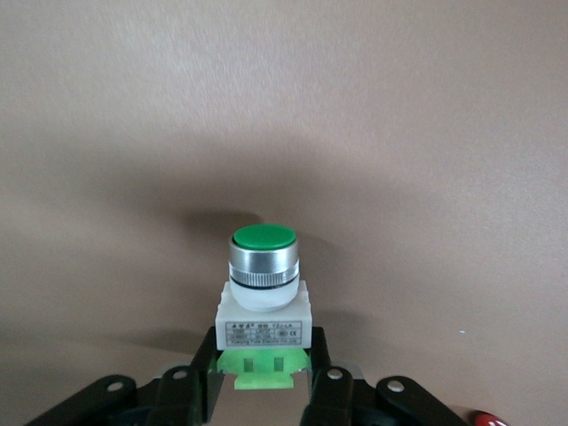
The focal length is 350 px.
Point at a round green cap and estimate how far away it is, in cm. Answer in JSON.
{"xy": [255, 237], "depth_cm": 12.8}
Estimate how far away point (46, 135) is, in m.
0.13
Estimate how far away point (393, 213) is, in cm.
15.6
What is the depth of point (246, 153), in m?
0.14
